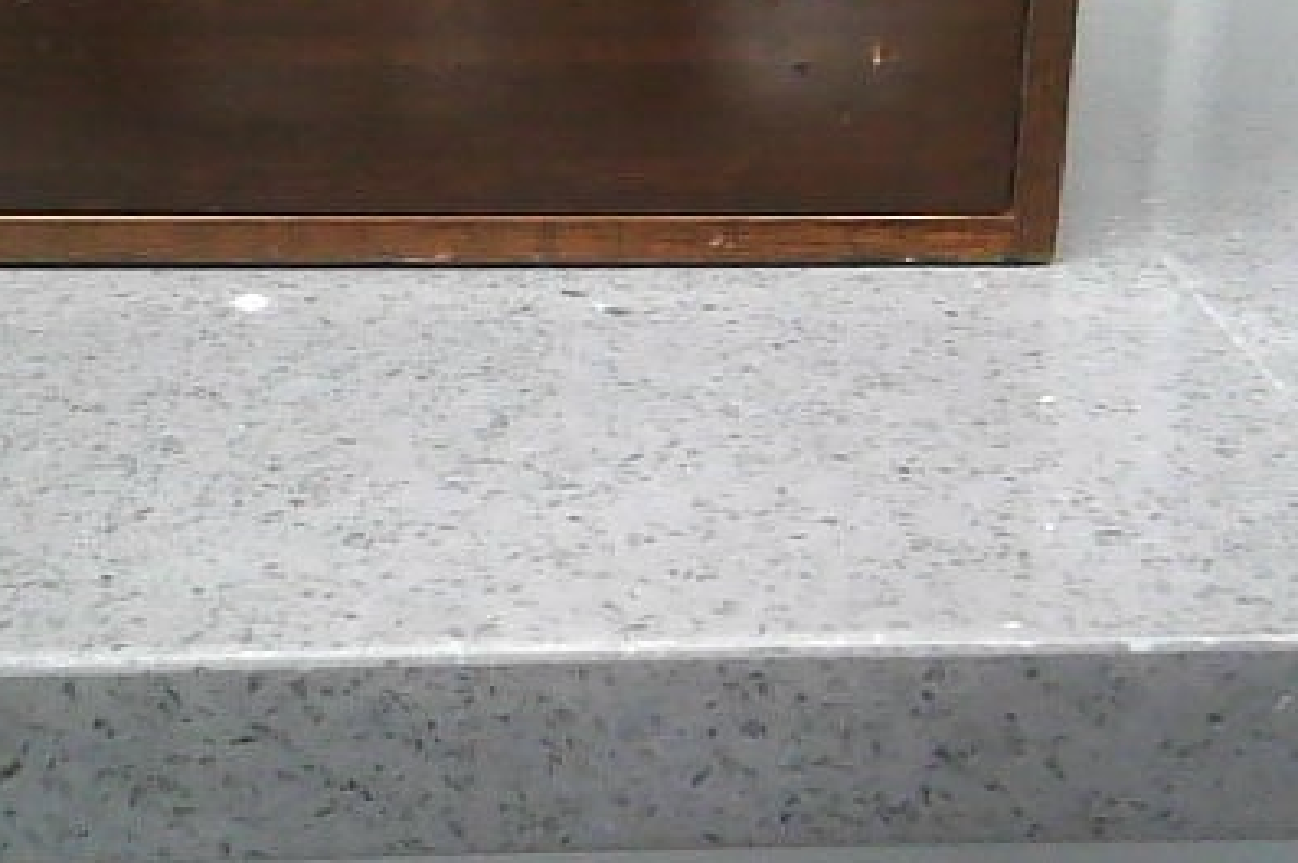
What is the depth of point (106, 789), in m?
0.26
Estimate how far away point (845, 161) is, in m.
0.41
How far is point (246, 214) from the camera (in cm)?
41.3
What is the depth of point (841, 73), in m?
0.40
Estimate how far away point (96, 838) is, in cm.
26.7
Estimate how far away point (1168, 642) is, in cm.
26.0
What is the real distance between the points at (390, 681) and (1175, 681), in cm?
12.7
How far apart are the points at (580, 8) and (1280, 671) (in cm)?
23.2
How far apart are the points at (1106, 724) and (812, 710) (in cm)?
4.9
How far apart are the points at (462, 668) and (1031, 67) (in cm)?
22.6
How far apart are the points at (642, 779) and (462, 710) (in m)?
0.03
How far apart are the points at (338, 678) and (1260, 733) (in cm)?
15.1
